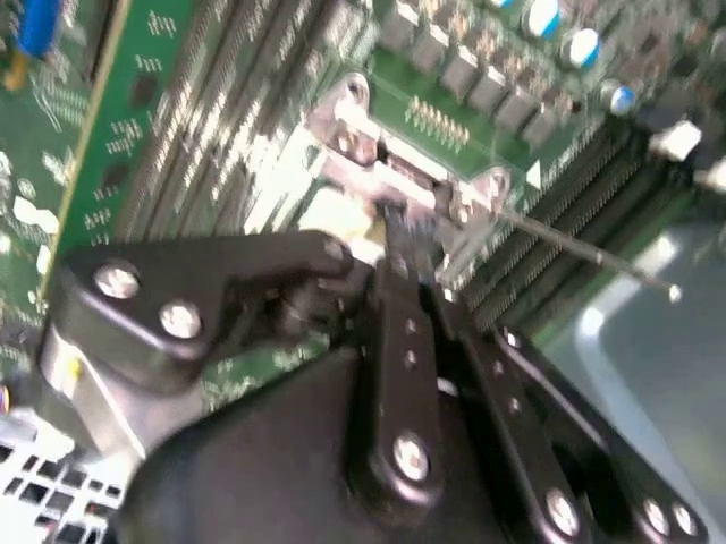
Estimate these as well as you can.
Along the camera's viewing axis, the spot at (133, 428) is 6.3 centimeters out.
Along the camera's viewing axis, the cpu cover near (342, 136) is 14.1 centimeters out.
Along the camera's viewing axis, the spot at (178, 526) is 4.6 centimeters out.
